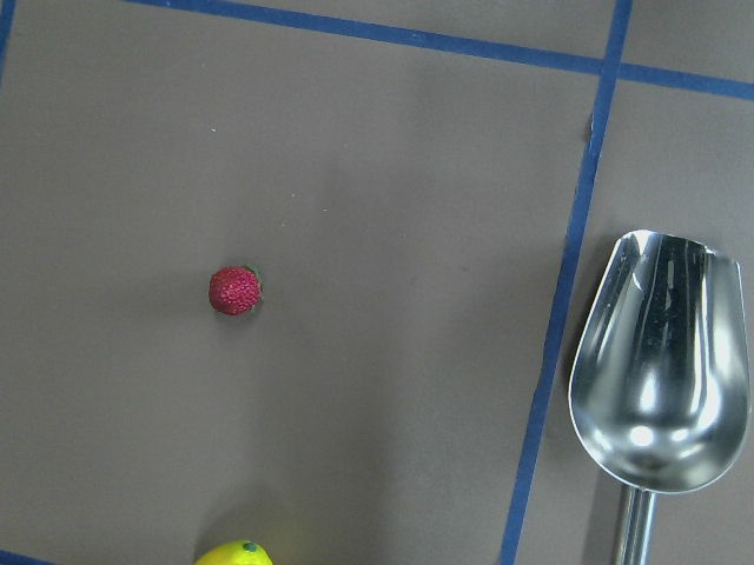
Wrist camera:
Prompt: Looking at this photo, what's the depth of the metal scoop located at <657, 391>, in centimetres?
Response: 31.5 cm

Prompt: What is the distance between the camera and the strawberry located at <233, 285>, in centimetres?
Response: 33.2 cm

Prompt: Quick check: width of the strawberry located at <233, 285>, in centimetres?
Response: 3.1 cm

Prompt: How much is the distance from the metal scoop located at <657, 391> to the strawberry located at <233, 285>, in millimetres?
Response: 259 mm

